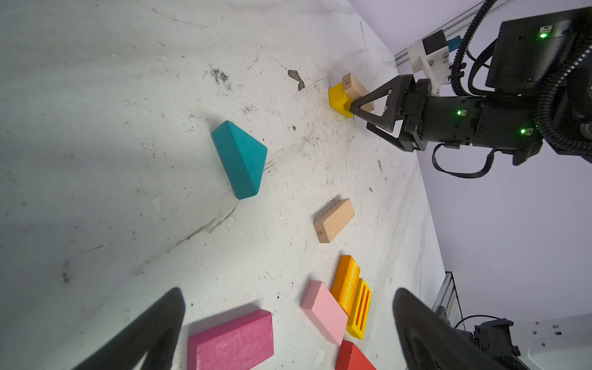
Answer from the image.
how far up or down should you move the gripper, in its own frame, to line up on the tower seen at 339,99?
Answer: 5.0 centimeters up
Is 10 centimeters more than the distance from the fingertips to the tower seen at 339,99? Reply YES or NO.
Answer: NO
